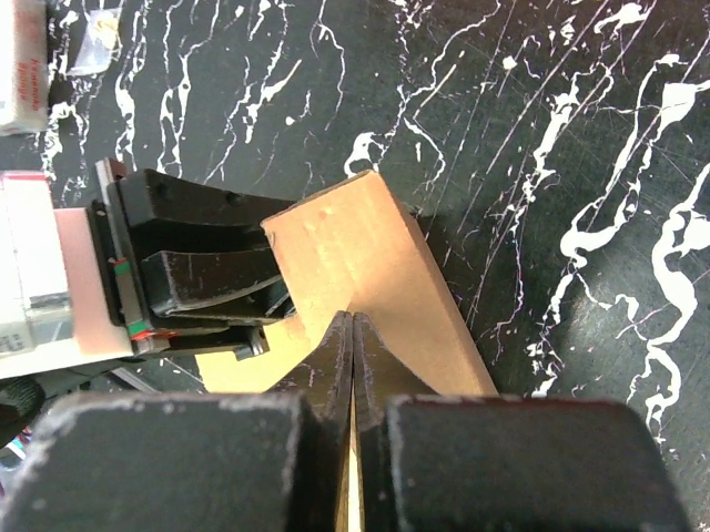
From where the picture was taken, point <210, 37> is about 31 centimeters away.
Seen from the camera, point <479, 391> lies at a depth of 15 centimeters.
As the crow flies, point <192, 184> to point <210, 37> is 19 centimeters.
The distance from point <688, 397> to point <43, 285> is 25 centimeters.
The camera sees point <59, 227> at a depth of 15 centimeters.
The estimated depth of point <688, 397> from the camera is 20 centimeters.
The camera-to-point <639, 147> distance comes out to 21 centimeters.
